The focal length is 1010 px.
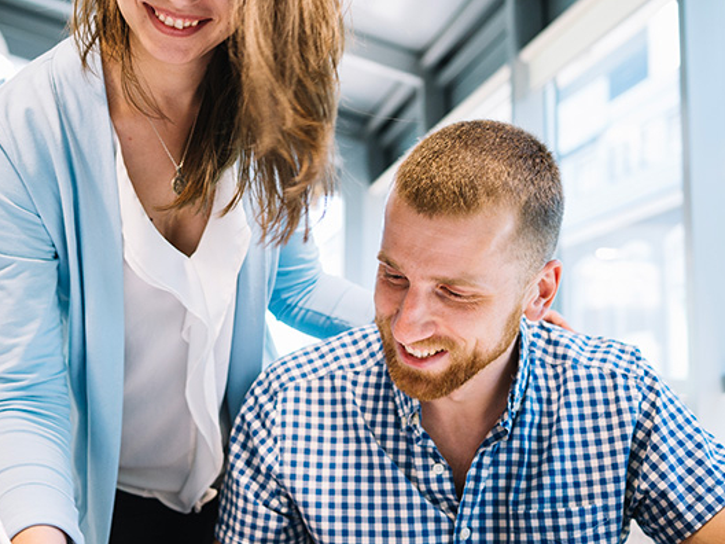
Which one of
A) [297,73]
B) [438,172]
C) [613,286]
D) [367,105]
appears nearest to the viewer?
[297,73]

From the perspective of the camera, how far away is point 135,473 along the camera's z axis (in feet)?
4.41

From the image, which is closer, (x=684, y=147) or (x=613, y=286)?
(x=684, y=147)

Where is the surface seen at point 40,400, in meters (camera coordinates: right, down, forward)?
(-0.36, 0.14, 1.12)

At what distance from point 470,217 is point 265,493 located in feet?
1.40

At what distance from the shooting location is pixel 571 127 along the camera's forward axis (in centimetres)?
443

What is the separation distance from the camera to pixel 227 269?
1246 mm

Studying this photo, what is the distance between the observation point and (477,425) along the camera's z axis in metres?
1.32

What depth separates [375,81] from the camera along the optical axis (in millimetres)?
6617

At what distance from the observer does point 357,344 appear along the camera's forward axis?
1.41m

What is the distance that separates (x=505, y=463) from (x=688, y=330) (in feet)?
7.02

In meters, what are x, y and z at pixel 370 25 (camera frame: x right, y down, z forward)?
(0.04, -1.39, 5.75)

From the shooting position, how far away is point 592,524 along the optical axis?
1277mm

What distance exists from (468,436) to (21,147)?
2.16ft

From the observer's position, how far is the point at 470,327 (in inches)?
49.2

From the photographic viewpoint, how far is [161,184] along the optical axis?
1.23 metres

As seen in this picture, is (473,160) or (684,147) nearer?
(473,160)

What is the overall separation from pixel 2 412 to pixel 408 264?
0.50 m

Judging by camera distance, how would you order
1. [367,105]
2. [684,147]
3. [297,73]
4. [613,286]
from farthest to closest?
[367,105], [613,286], [684,147], [297,73]

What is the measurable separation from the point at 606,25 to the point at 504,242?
9.69 feet

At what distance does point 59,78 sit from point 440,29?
15.6 feet

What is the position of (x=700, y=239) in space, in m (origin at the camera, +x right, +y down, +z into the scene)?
(1.05, -0.10, 3.21)

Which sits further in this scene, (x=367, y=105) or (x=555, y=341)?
(x=367, y=105)
